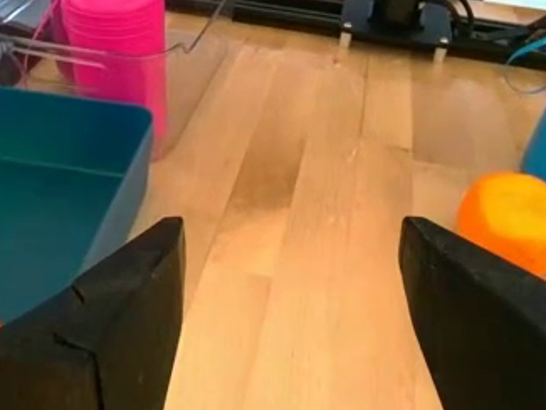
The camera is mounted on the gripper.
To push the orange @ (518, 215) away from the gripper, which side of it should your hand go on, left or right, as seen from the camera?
left
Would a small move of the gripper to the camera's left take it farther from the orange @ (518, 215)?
yes
